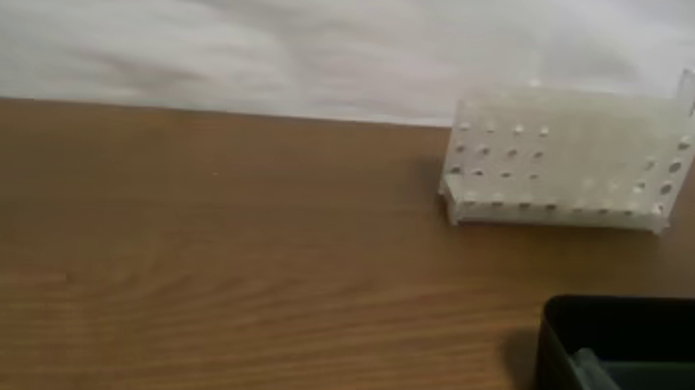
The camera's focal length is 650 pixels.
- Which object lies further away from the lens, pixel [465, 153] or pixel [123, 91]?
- pixel [123, 91]
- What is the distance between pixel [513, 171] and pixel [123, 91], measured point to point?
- about 36.7 centimetres
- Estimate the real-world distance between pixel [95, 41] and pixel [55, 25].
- about 3.6 centimetres
